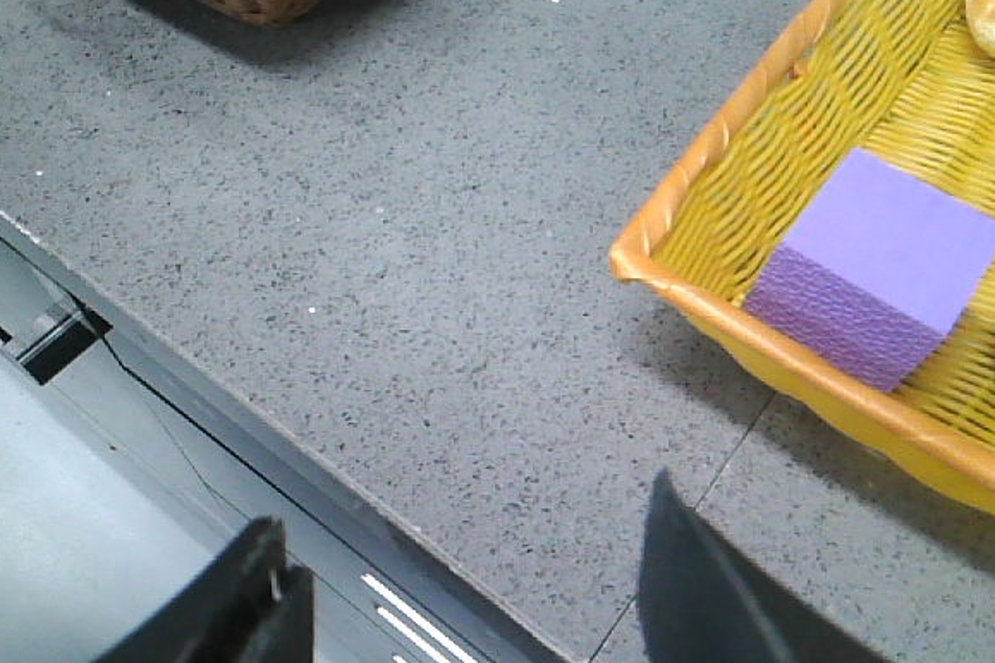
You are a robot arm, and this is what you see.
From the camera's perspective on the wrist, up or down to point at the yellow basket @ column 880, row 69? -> up
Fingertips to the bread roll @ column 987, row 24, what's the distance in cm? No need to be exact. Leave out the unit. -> 42
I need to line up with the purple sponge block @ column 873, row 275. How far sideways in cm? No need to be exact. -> right: 13
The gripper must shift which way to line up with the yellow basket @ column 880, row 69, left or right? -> right
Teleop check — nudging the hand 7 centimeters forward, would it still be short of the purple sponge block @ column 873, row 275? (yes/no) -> Yes.
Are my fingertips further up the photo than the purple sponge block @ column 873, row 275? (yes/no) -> No.
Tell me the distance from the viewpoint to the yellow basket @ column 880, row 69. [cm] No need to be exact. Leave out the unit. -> 40
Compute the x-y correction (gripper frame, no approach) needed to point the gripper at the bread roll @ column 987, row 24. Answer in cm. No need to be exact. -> right: 25, up: 7
